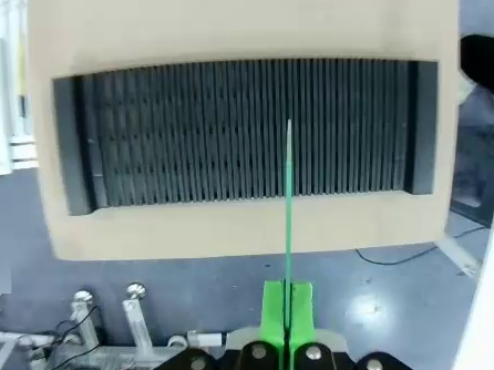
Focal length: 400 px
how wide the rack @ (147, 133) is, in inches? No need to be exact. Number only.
7

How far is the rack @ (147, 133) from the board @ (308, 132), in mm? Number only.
202

